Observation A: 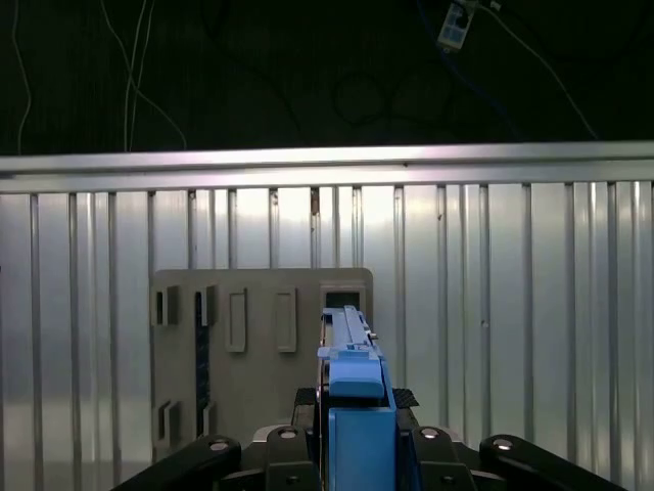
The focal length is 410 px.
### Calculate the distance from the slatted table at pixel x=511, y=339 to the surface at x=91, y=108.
About 53.6 inches.

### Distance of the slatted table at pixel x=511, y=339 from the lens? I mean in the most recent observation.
About 14.9 inches.

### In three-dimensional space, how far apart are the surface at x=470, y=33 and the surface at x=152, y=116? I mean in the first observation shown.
About 39.0 inches.

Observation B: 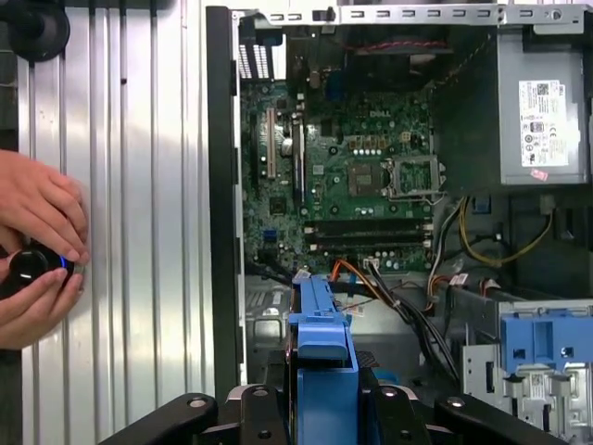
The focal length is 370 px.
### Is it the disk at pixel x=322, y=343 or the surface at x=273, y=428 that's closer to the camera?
The surface at x=273, y=428.

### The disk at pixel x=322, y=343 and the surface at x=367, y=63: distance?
About 11.8 inches.

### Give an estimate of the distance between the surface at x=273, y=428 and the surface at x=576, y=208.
About 14.4 inches.

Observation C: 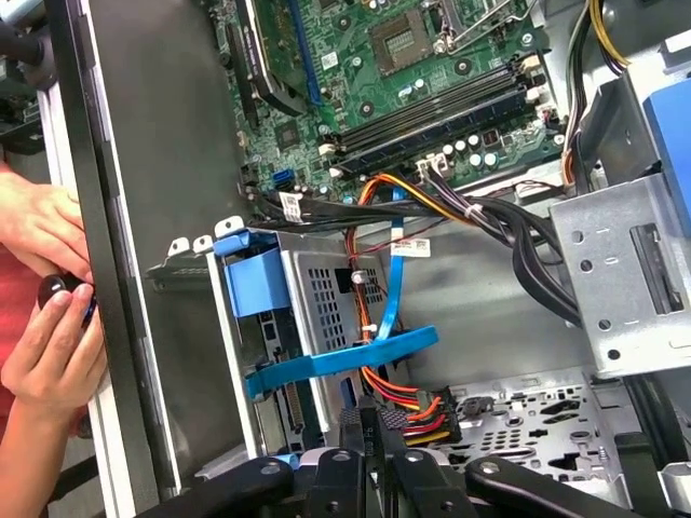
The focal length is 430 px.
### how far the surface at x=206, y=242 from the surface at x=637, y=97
About 7.3 inches.

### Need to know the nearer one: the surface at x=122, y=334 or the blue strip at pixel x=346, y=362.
The blue strip at pixel x=346, y=362.

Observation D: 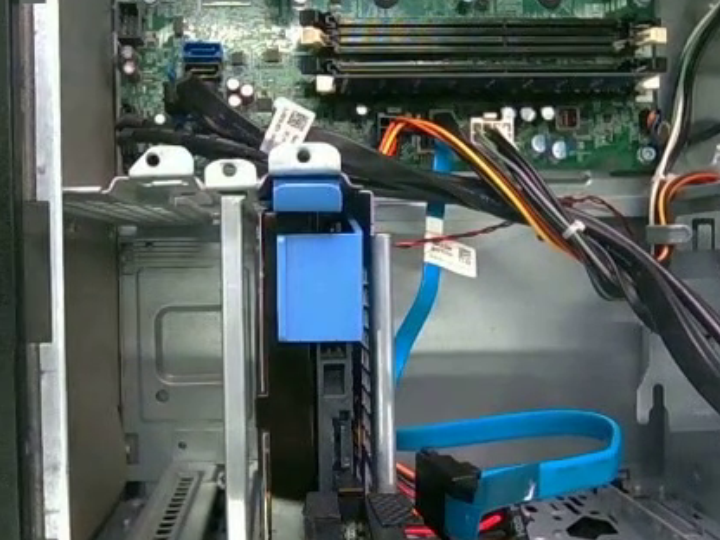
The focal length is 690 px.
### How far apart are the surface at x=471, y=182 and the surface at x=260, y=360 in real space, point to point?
About 5.1 inches.

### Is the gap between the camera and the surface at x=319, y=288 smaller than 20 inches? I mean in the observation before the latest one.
Yep.

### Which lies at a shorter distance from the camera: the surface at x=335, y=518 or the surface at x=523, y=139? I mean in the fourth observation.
The surface at x=335, y=518.

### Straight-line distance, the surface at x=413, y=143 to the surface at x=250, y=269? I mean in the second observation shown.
About 10.3 inches.

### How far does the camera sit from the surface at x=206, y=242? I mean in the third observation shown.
About 8.4 inches.

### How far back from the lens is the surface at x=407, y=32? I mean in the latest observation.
About 12.0 inches.

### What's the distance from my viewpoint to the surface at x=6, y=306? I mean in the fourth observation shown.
About 5.6 inches.

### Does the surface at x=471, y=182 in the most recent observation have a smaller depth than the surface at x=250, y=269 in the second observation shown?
Yep.

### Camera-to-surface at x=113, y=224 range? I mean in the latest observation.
About 11.2 inches.

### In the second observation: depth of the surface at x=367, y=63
About 13.7 inches.

